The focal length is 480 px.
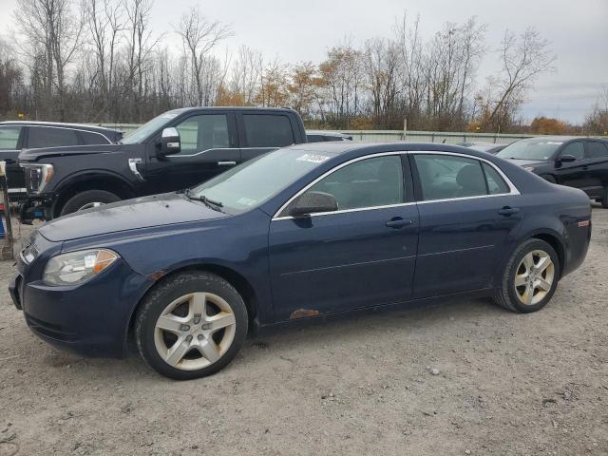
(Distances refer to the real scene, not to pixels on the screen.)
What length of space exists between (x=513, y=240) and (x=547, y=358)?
1.06m

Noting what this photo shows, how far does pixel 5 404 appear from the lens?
2836 mm

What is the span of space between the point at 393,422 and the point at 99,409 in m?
1.70

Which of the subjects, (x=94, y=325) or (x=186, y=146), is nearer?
(x=94, y=325)

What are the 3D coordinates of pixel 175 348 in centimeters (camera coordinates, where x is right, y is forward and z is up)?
(-81, 305, -76)

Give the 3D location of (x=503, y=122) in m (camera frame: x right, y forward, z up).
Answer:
(15.18, 36.81, 8.08)

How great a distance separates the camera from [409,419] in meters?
2.76

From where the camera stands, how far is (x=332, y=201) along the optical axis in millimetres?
3326

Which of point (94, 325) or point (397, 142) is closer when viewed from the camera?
point (94, 325)

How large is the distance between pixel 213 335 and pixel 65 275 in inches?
39.0

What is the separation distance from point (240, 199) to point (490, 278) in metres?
2.24

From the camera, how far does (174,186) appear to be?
6.51 meters

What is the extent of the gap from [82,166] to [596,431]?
5.84 m

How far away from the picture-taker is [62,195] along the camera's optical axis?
6008 millimetres

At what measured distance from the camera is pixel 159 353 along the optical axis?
3.01 m

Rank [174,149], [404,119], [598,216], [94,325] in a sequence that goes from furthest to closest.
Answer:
1. [404,119]
2. [598,216]
3. [174,149]
4. [94,325]

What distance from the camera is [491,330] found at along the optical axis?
4.03 meters

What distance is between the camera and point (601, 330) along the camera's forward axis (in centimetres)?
409

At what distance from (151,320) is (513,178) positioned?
10.8 feet

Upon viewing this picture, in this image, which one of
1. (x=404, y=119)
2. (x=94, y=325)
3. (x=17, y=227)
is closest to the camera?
(x=94, y=325)

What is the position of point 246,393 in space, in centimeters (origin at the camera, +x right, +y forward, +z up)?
(-36, 300, -103)

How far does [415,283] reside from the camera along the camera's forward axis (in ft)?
12.4
